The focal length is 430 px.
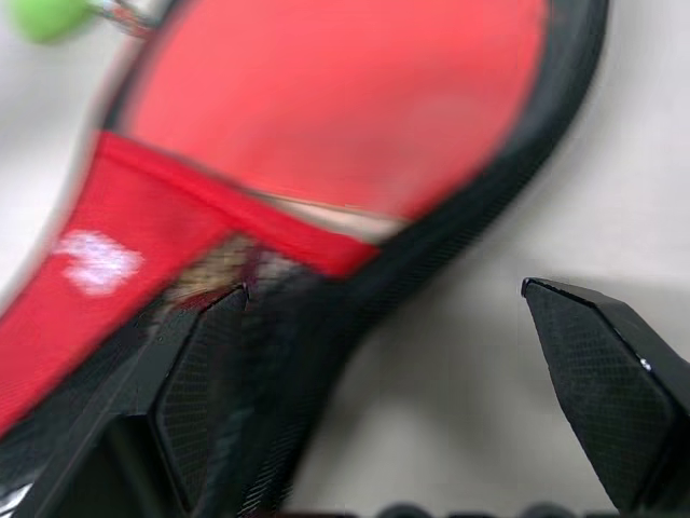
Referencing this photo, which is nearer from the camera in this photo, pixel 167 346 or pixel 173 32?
pixel 167 346

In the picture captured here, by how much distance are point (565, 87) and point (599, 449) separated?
0.281 feet

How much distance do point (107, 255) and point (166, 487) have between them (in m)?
0.094

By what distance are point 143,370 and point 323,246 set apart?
55mm

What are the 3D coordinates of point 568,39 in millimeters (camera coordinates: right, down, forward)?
(60, -57, 110)

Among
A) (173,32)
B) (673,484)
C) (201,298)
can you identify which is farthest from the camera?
(173,32)

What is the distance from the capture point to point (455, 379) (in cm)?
10.3

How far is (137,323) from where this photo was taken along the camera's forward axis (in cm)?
12.0

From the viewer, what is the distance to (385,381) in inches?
4.27

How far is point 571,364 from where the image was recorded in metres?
0.083

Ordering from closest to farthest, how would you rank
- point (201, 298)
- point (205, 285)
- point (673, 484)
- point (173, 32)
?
1. point (673, 484)
2. point (201, 298)
3. point (205, 285)
4. point (173, 32)

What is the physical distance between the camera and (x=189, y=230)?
12.9 cm

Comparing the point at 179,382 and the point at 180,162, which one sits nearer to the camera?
the point at 179,382

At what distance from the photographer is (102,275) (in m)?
0.134

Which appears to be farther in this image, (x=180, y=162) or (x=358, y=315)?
(x=180, y=162)

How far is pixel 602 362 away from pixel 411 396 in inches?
1.78

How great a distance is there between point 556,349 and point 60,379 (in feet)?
0.433

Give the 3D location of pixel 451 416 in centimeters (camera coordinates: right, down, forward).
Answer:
(2.7, 3.8, 10.1)

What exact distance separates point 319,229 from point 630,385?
0.073 m

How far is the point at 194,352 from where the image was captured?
0.232 ft

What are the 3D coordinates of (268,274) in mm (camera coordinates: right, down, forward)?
(-18, 4, 110)

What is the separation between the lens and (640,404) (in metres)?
0.065

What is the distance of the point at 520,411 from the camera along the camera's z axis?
0.096 m
